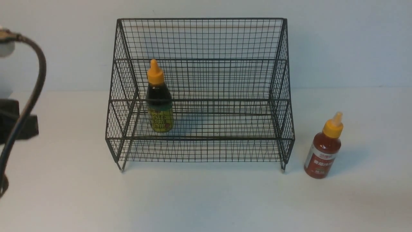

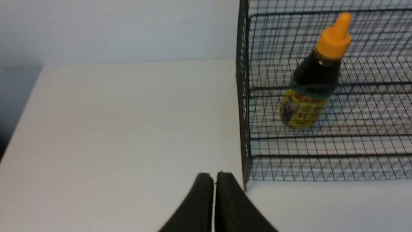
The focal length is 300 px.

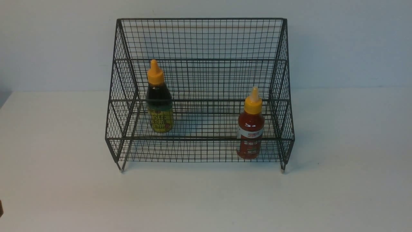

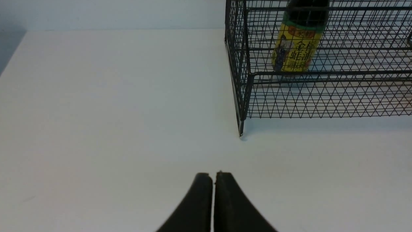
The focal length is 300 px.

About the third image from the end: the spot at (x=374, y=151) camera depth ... 441 mm.
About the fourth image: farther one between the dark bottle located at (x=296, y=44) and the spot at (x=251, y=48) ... The spot at (x=251, y=48).
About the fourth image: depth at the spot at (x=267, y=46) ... 535 mm.
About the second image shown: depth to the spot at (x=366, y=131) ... 461 mm.
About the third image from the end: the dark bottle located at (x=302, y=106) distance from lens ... 375 mm.
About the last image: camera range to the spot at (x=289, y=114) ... 432 mm.
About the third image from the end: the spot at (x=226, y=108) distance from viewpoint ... 496 mm.
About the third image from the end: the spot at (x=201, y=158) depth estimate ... 443 mm.
